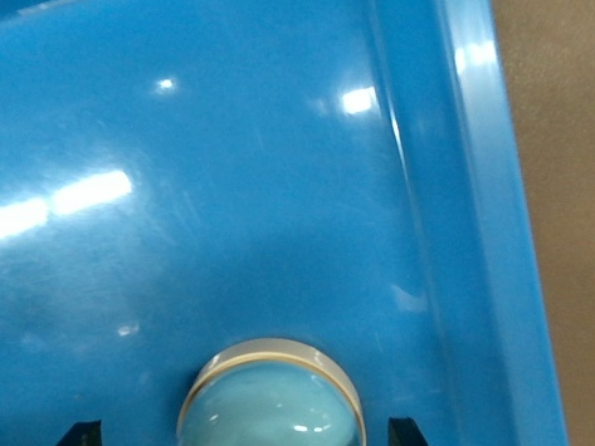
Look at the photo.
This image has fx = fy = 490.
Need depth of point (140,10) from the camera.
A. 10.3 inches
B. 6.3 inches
B
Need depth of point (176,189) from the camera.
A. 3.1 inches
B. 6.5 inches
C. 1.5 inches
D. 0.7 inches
B
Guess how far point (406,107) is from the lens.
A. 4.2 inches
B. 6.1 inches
B
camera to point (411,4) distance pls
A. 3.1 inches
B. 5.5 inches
B
